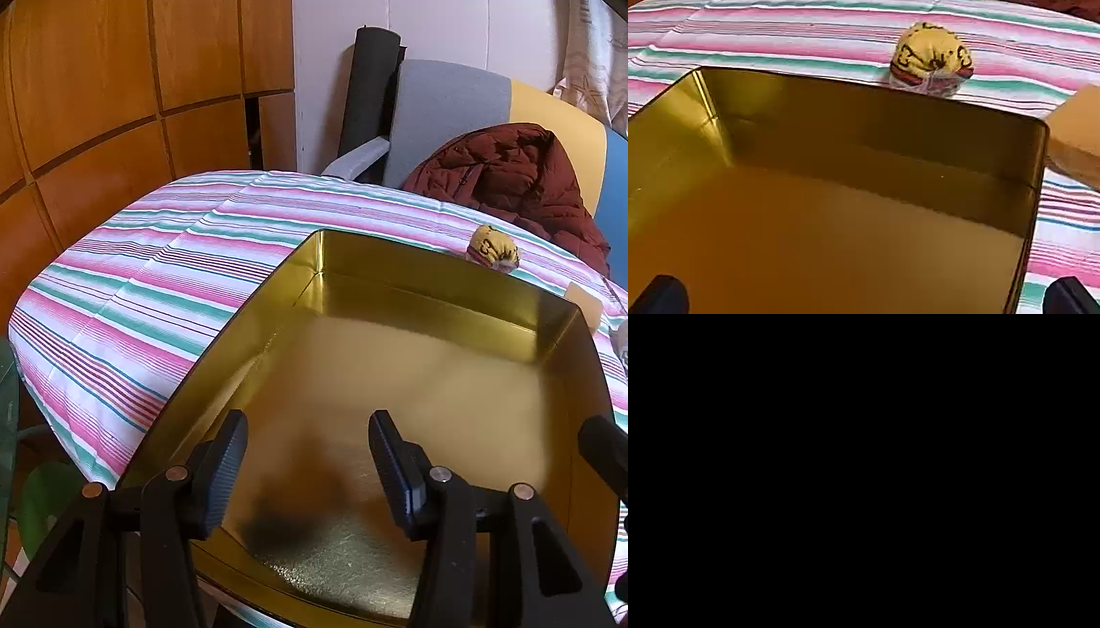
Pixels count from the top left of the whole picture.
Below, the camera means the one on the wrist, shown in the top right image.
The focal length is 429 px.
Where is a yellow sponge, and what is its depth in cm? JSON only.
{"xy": [1098, 137], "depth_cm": 22.7}
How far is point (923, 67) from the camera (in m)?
0.283
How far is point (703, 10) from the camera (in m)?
0.559
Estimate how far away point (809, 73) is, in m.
0.382
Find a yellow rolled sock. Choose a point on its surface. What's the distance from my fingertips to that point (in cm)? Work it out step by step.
Where the fingertips would meet: at (867, 272), depth: about 12.9 cm
Yellow rolled sock: at (933, 67), depth: about 28.1 cm
Ahead = object depth - fingertip depth = 28.1 - 12.9 = 15.2 cm
Right of the fingertips: about 4.5 cm
Down from the fingertips: about -9.5 cm
Distance = sqrt(ahead^2 + right^2 + down^2) = sqrt(15.2^2 + 4.5^2 + (-9.5)^2) = 18.5 cm
